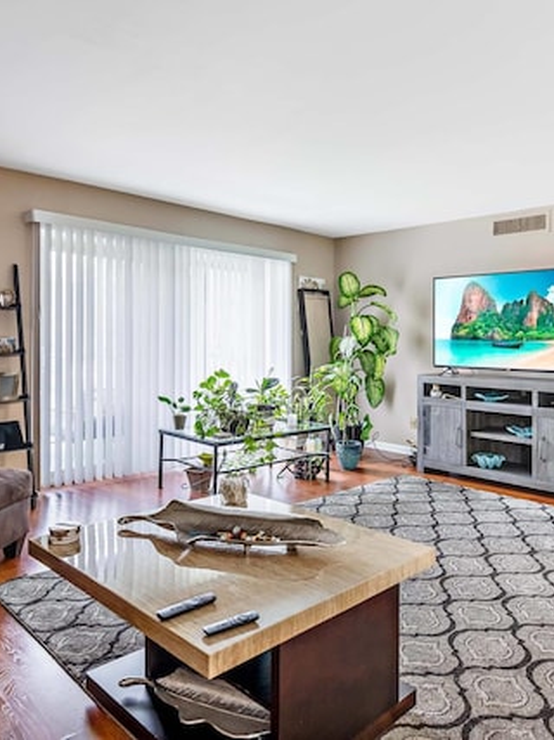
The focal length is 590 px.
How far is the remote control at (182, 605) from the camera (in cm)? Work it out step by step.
Edge pixels: (155, 617), (216, 595)
Real size parallel to the image plane ~ 17.0 cm
Size in pixels = sqrt((216 - 155)**2 + (617 - 595)**2) = 65 px
Distance from the camera = focal length * real size / size in pixels = 590 * 17.0 / 65 = 154.3 cm
